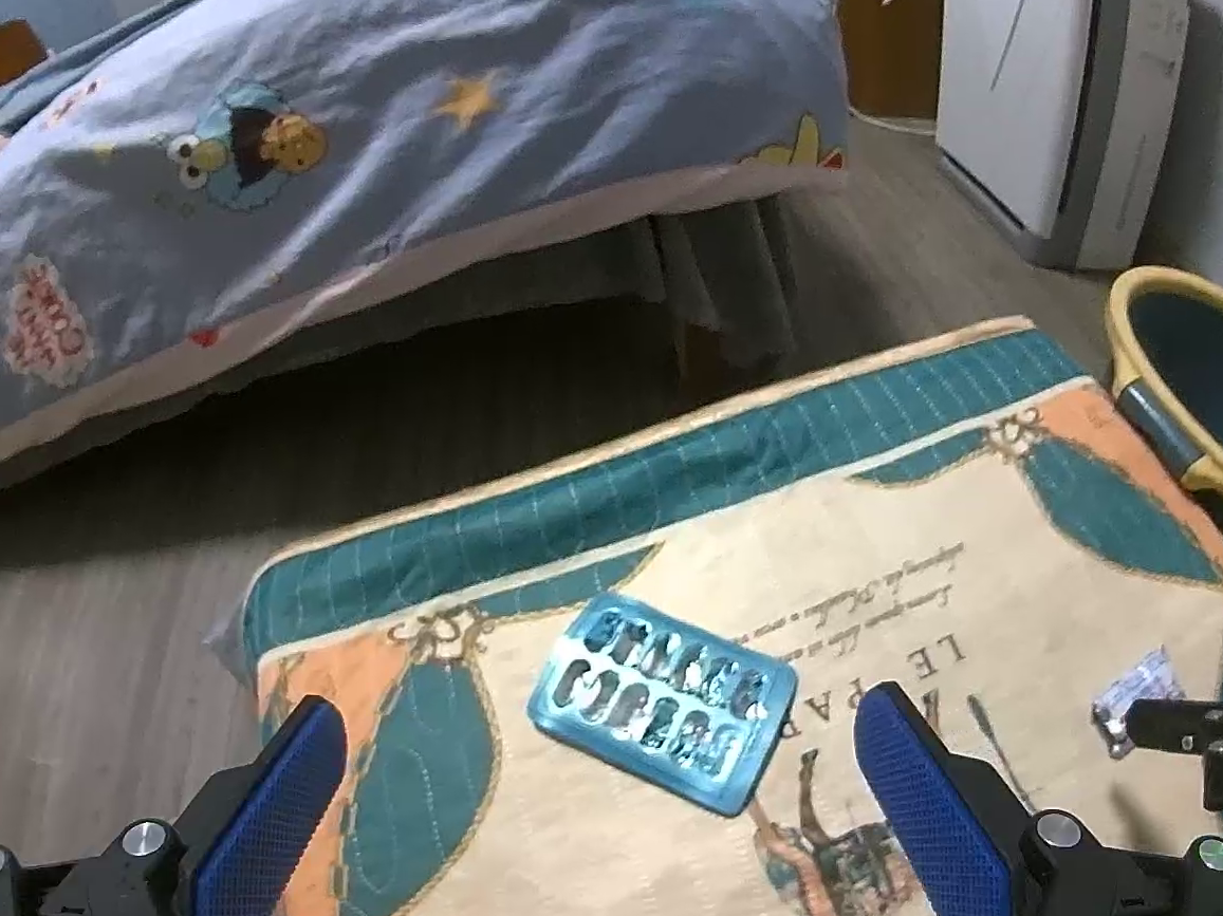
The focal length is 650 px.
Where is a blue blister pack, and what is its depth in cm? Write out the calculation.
Pixel: (646, 690)
Endpoints: (553, 647), (772, 747)
Size in the image = sqrt((772 - 553)^2 + (747 - 647)^2) = 241 px
True size ≈ 10.0 cm
Distance from the camera = focal length * true size / size in the image = 650 * 10.0 / 241 = 27.0 cm
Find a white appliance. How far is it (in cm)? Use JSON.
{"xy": [1045, 66], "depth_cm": 56.9}
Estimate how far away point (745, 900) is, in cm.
20.8
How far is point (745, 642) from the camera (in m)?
0.27
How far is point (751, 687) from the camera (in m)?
0.25
